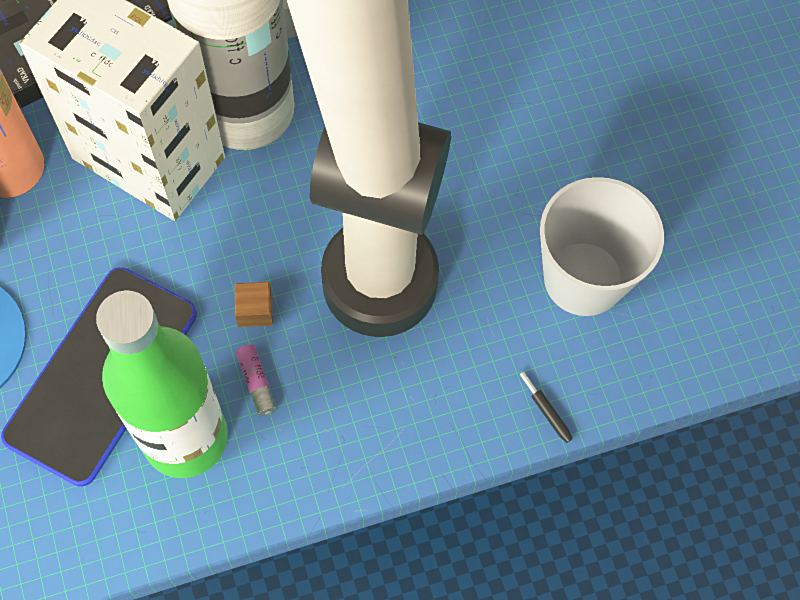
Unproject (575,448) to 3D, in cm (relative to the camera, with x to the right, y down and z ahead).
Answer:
(12.3, 10.4, 89.3)

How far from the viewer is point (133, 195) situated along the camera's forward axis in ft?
3.142

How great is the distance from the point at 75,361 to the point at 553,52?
1.442 ft

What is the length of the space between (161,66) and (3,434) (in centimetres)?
27.8

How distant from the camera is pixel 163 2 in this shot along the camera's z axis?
0.997m

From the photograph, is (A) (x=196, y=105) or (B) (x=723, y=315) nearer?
(A) (x=196, y=105)

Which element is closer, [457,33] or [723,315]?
[723,315]

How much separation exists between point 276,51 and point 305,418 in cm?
25.6

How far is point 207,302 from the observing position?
92.9 cm

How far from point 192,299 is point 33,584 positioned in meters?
0.226

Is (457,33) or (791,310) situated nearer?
(791,310)

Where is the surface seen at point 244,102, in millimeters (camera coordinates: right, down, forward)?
(-111, -141, 912)

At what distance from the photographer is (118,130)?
85.4 centimetres

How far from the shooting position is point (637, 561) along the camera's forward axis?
1730 millimetres

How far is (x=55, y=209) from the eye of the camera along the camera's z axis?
37.57 inches

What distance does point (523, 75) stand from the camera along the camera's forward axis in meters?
1.005

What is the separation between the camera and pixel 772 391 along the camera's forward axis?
913 mm
